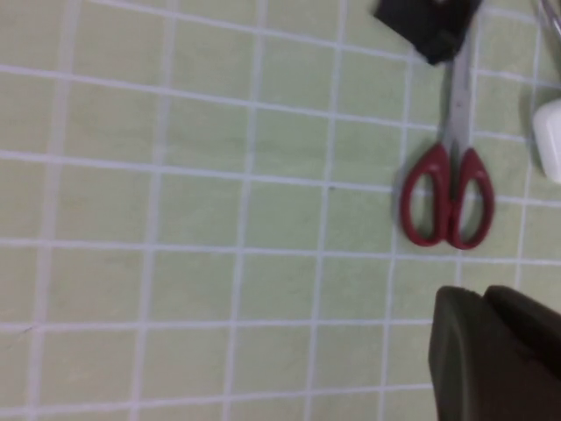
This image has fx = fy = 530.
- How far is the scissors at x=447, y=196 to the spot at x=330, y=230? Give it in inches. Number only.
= 3
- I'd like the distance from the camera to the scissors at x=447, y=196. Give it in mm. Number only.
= 320
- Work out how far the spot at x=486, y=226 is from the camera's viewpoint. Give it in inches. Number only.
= 13
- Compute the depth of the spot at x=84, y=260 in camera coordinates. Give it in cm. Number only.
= 27
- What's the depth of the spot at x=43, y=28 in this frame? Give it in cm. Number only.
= 26
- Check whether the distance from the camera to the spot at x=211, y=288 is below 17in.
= yes
